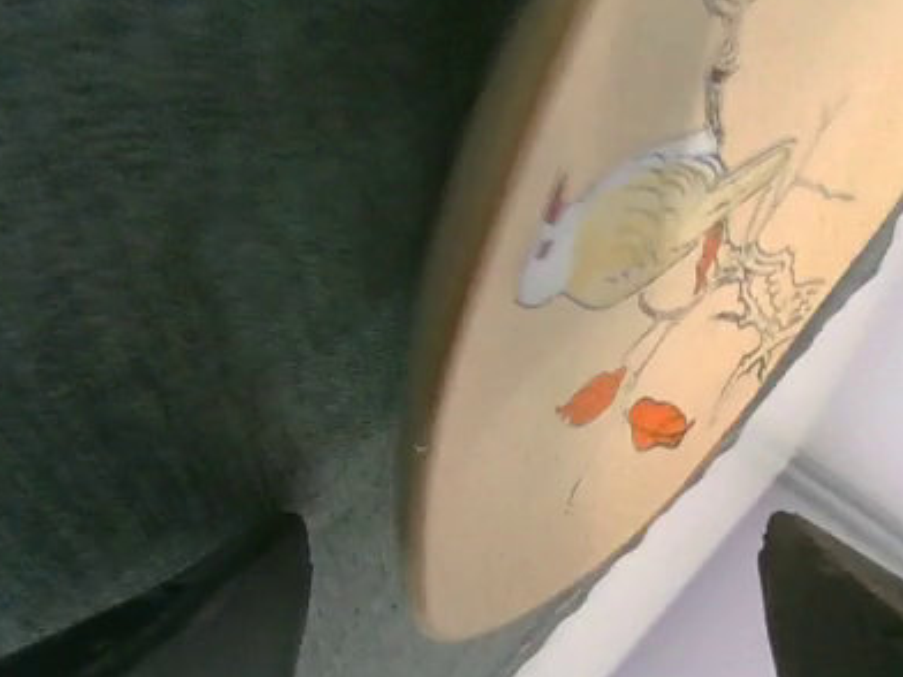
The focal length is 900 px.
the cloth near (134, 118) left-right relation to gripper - Left
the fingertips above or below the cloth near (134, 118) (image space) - Below
